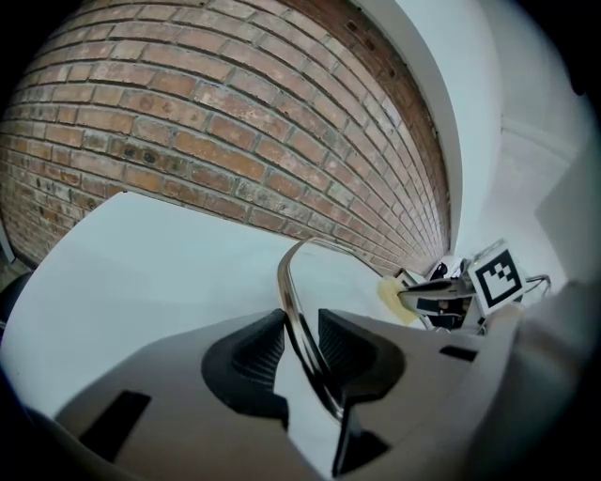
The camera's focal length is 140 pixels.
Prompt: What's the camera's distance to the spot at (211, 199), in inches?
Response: 13.1

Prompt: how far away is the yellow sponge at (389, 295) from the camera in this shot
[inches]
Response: 8.7

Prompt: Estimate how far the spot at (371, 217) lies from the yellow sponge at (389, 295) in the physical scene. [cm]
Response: 45.2

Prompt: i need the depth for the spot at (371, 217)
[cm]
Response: 59.1

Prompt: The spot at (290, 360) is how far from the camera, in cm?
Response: 12.6

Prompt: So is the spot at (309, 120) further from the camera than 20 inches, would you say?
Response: No.

